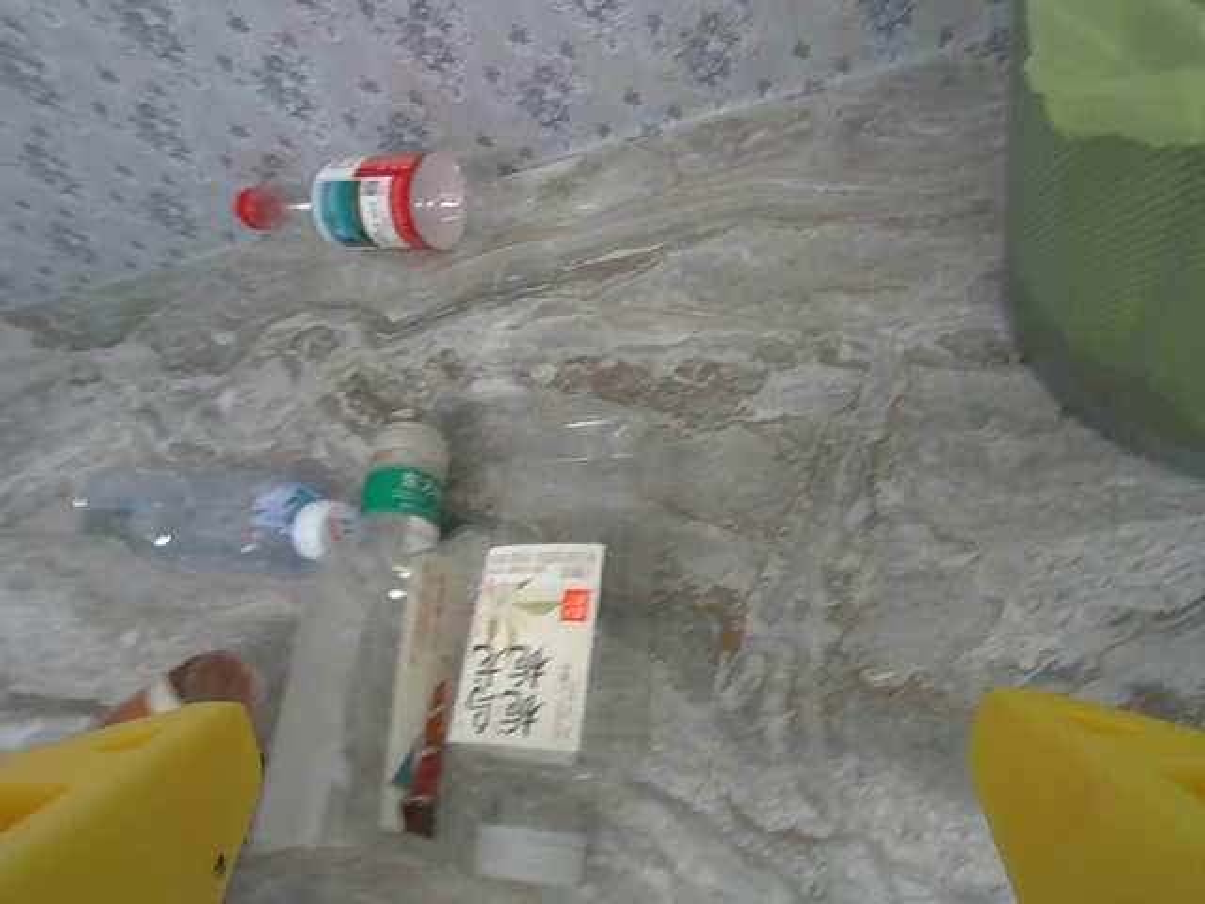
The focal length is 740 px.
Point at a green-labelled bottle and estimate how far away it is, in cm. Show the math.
Location: (396, 500)
Edge pixels: (311, 846), (404, 423)
Size in the image = √((404 − 311)² + (846 − 423)²) = 433 px
True size ≈ 19.8 cm
Depth = focal length × true size ÷ size in the image = 740 × 19.8 ÷ 433 = 33.8 cm
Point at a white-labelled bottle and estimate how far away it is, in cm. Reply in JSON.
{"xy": [537, 650], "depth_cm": 28.5}
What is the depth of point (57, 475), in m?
0.539
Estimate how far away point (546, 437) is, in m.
0.403
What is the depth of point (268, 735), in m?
0.353
